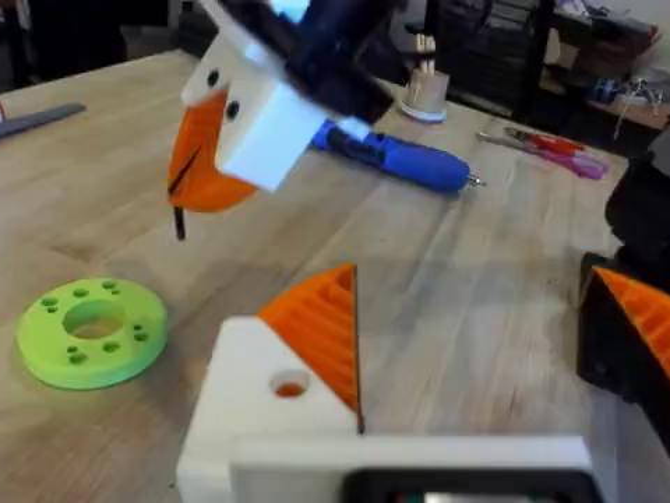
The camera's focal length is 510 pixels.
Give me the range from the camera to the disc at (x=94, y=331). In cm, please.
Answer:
The estimated depth of the disc at (x=94, y=331) from the camera is 36 centimetres.
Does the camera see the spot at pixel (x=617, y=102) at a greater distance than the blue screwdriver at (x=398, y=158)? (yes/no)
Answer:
yes
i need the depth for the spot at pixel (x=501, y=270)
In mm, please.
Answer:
Measured from the camera, the spot at pixel (x=501, y=270) is 509 millimetres away.
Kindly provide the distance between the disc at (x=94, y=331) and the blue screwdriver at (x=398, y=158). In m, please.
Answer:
The direct distance between the disc at (x=94, y=331) and the blue screwdriver at (x=398, y=158) works out to 0.39 metres.
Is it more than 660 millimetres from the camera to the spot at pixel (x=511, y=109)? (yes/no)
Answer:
yes
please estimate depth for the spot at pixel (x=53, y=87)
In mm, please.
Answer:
The depth of the spot at pixel (x=53, y=87) is 671 millimetres.
